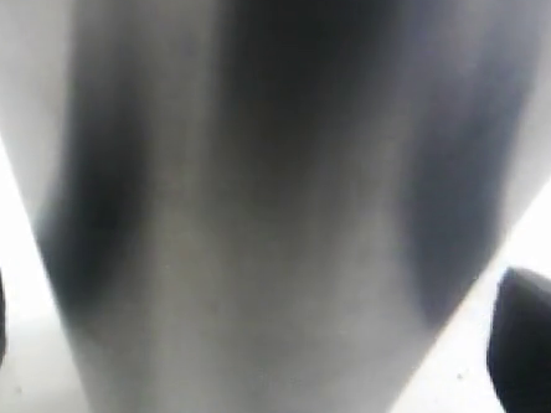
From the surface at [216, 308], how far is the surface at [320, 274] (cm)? 1.4
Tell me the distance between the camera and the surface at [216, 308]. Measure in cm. 7.3
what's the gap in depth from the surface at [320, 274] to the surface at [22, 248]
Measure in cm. 12.9
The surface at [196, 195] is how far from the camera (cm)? 6.1
